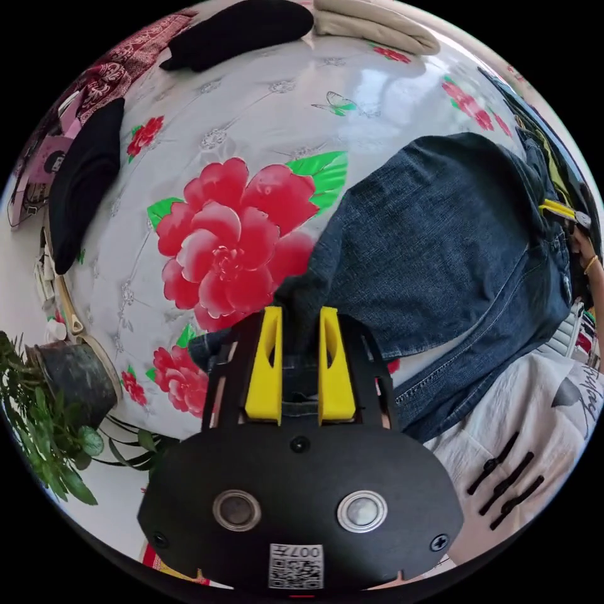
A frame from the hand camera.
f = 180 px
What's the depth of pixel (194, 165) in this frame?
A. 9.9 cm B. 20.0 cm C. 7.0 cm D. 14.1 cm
D. 14.1 cm
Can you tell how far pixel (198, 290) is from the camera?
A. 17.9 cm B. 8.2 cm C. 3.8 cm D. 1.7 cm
A. 17.9 cm
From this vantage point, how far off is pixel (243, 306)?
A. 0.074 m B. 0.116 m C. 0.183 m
C. 0.183 m
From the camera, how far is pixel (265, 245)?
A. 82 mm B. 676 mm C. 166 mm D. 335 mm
C. 166 mm
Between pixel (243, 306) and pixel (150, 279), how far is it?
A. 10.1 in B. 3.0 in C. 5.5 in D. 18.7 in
C. 5.5 in
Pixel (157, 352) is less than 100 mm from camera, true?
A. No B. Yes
A. No
